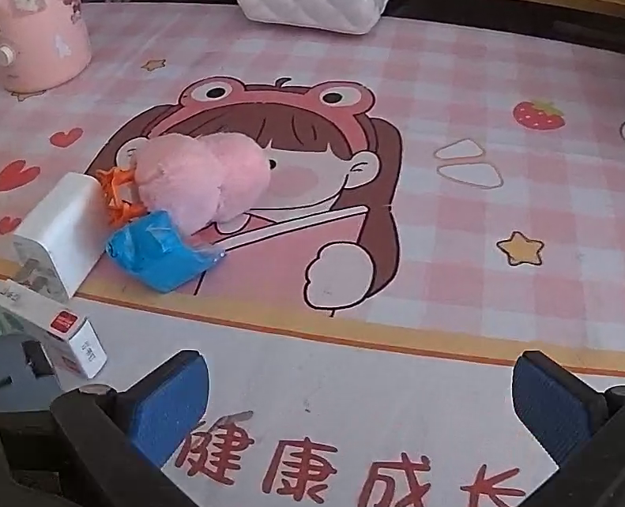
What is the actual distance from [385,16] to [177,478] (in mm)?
439

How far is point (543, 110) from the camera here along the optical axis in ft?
1.29

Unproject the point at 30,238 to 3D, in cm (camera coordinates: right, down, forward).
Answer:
(-13.4, -0.5, 25.7)

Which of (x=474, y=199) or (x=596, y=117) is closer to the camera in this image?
(x=474, y=199)

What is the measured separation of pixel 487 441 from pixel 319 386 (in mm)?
74

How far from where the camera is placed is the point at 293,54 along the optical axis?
1.515 ft

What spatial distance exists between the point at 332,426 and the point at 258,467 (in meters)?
0.04

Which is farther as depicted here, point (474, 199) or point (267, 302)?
point (474, 199)

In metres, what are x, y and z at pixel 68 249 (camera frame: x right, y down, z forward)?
(-0.119, -0.001, 0.271)

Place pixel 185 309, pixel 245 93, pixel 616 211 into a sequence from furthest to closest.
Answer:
pixel 245 93 > pixel 616 211 > pixel 185 309

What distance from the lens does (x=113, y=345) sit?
0.27 meters

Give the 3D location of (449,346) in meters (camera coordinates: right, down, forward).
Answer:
(0.061, 0.042, 0.258)

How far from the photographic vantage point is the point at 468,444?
22.4 cm

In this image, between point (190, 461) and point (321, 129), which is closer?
point (190, 461)

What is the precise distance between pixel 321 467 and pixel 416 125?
0.793ft

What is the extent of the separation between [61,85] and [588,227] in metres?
0.41

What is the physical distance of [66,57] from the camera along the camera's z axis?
0.44 metres

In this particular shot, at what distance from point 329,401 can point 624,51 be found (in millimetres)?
441

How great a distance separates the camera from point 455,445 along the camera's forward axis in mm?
224

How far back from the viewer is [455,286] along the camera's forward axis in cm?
28.3

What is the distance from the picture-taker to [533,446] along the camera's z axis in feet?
0.72

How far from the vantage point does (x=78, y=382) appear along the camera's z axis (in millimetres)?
249

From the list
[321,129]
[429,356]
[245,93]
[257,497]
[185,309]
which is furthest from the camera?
[245,93]
